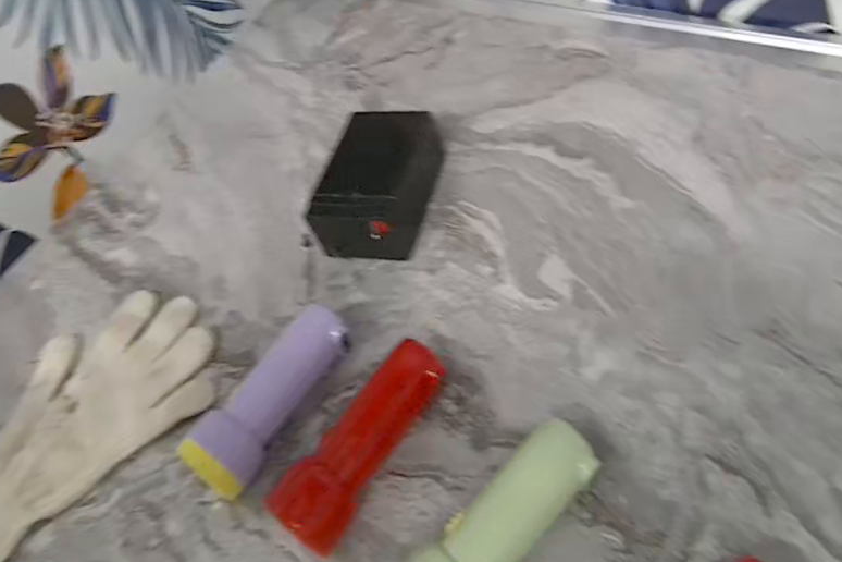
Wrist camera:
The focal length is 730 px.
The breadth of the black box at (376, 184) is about 3 in.
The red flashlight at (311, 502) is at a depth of 16 in.
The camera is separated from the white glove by 20 in.
